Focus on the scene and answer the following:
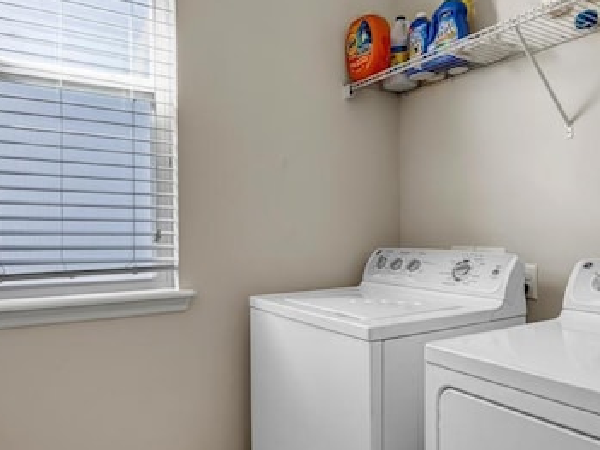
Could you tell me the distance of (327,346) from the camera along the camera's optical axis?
1408 millimetres

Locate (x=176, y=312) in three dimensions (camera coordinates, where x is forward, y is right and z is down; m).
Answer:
(1.77, -0.43, 0.31)

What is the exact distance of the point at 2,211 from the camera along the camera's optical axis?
152 centimetres

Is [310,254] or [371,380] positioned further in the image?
[310,254]

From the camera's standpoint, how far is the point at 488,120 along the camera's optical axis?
186 cm

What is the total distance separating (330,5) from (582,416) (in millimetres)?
1832

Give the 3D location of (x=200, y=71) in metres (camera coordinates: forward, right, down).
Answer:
(1.83, -0.35, -0.54)

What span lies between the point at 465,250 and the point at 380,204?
530 mm

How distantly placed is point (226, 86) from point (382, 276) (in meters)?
0.94

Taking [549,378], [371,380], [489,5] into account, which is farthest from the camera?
[489,5]

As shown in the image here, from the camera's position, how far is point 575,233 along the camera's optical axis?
1575mm

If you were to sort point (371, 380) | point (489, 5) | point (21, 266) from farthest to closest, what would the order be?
point (489, 5) > point (21, 266) > point (371, 380)

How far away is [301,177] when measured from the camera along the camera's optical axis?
2032mm

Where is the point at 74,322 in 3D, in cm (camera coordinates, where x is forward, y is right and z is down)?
(161, -71, 31)

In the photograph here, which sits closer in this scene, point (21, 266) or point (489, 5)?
point (21, 266)

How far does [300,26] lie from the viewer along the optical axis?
6.72 feet

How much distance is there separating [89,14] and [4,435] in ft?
4.36

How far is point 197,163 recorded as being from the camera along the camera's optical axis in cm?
181

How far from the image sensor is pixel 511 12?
1.74 meters

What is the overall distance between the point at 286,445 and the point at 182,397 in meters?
0.42

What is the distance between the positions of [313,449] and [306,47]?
4.92ft

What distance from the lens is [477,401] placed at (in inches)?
38.7

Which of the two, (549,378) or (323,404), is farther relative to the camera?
(323,404)
